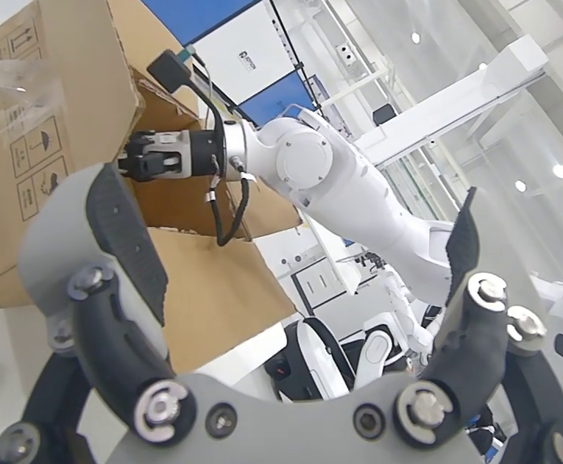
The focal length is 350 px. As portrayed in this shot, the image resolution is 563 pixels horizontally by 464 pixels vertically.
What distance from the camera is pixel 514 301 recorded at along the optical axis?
8.5 centimetres

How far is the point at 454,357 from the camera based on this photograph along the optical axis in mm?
73

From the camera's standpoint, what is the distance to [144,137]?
0.386 meters

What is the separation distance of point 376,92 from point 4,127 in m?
7.131

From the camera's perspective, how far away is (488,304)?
0.260 ft

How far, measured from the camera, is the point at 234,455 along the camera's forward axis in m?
0.063

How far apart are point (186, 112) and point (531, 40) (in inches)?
200.53

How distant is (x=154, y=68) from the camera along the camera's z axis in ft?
1.052

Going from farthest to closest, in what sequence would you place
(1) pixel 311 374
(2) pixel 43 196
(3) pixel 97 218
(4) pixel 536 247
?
(4) pixel 536 247, (1) pixel 311 374, (2) pixel 43 196, (3) pixel 97 218

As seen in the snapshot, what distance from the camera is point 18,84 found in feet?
0.845

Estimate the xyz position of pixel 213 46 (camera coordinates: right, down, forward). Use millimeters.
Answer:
(-720, -1923, 3419)

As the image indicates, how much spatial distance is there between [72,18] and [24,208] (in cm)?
14.8

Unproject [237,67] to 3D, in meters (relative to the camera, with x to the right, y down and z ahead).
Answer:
(-0.516, -1.908, 3.856)

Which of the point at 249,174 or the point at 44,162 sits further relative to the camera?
the point at 249,174

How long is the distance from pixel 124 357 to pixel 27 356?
35.0 cm

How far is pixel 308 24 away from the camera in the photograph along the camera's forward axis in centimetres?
616.4

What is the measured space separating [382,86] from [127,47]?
703.6 cm

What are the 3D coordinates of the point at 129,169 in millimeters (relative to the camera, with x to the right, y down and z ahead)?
(-165, -67, 376)

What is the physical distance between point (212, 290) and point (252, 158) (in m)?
0.157

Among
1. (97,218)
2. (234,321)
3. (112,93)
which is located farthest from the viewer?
(234,321)

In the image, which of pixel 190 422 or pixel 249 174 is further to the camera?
pixel 249 174

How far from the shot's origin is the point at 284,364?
2219 mm

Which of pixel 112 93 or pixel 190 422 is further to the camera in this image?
pixel 112 93
